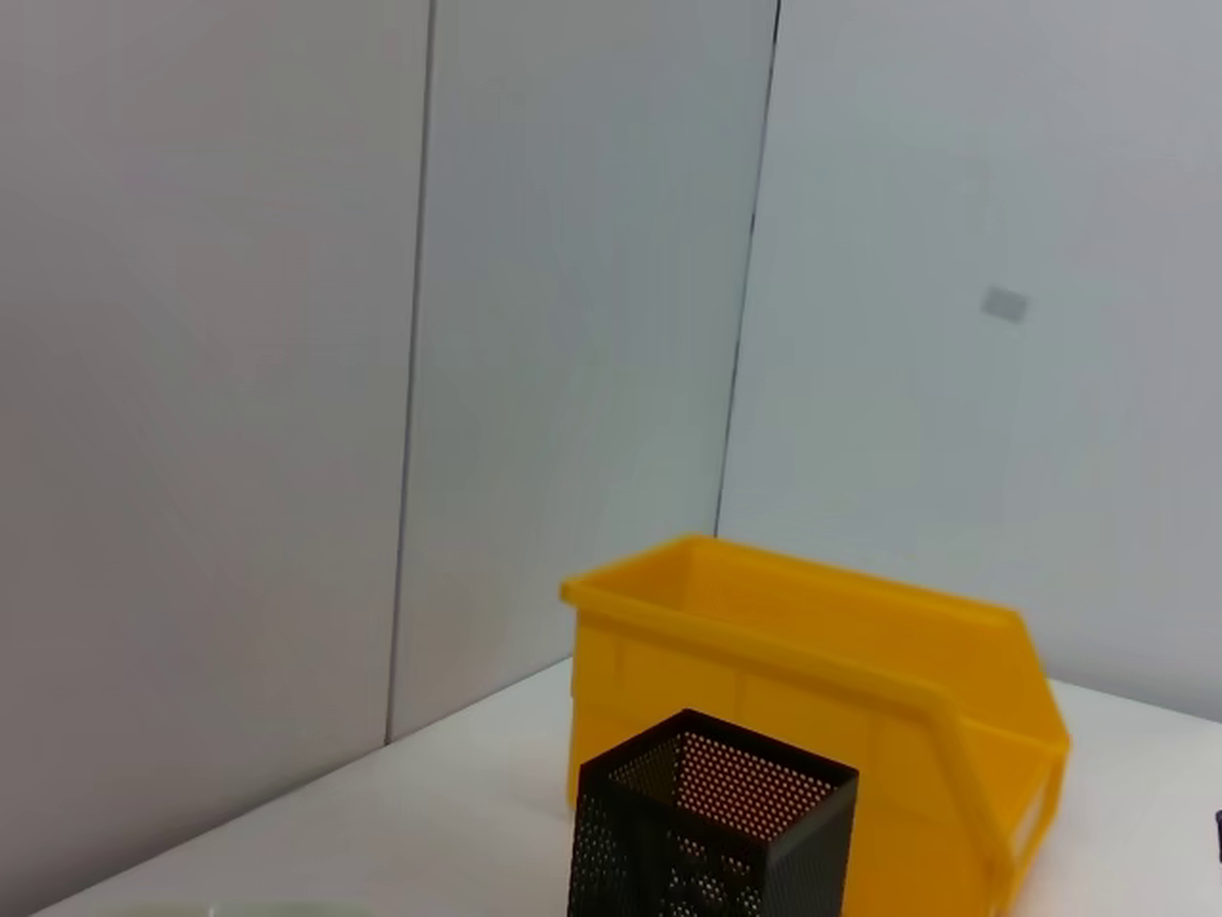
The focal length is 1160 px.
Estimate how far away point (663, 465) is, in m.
0.87
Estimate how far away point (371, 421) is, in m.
0.58
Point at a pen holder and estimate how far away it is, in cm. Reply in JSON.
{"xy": [707, 824], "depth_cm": 36.2}
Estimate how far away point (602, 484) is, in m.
0.79
